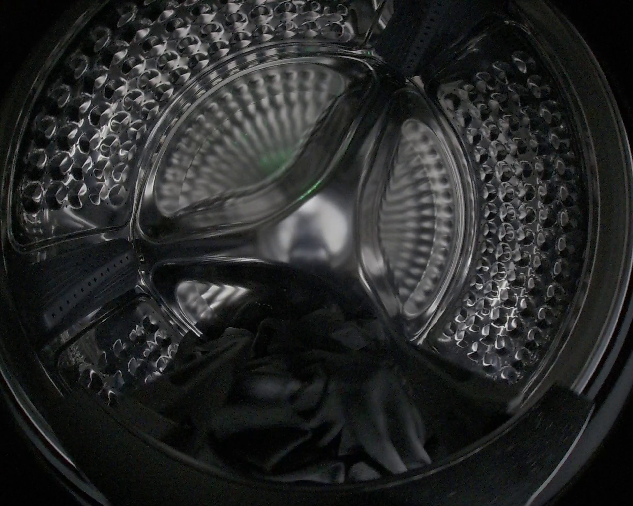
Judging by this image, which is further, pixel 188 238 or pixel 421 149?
pixel 421 149

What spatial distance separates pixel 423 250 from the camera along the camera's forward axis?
0.256m

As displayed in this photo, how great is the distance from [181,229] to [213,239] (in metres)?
0.050

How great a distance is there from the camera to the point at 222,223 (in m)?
0.160

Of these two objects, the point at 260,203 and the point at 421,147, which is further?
the point at 421,147

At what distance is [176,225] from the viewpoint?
16.5 cm

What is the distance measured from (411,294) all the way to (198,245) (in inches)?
12.20

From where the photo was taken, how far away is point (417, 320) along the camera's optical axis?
0.792 feet

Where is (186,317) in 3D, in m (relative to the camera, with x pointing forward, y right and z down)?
(0.205, -0.190, 0.095)

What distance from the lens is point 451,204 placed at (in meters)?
0.223

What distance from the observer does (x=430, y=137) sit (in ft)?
0.624

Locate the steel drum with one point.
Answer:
[514, 198]

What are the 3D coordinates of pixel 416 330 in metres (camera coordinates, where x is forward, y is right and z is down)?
(0.239, 0.164, 0.128)

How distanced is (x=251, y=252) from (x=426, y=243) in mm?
264

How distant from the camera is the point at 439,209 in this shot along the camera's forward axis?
23.8 cm

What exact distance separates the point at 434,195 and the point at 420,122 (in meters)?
0.115

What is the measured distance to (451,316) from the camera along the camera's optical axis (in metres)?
0.211
